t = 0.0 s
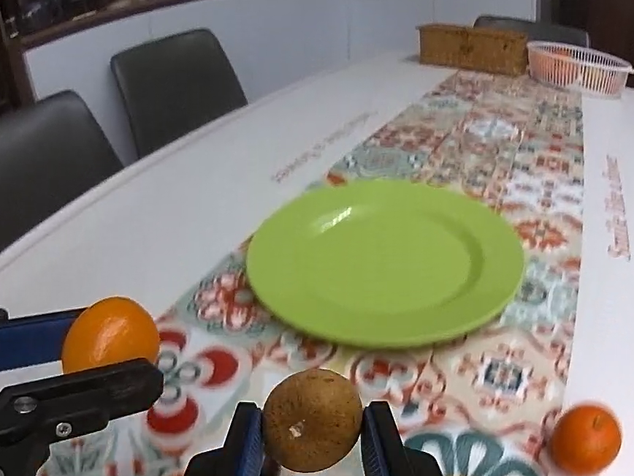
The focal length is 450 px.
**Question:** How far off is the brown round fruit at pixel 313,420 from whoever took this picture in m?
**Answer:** 0.106 m

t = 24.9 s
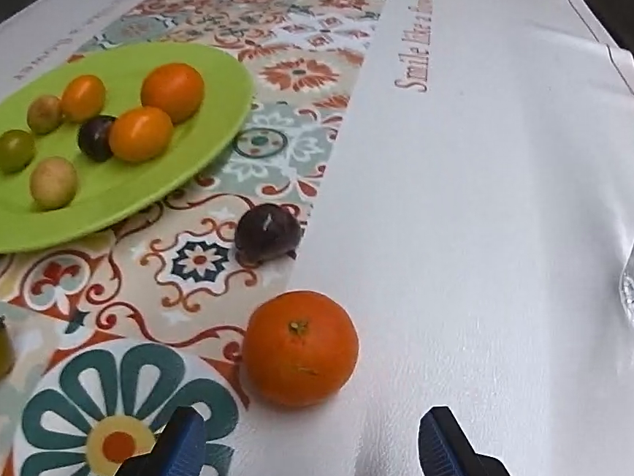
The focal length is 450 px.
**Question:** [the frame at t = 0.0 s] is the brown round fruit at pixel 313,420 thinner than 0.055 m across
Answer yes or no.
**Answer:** yes

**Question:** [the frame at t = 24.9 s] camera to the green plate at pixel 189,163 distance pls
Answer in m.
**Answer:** 0.210 m

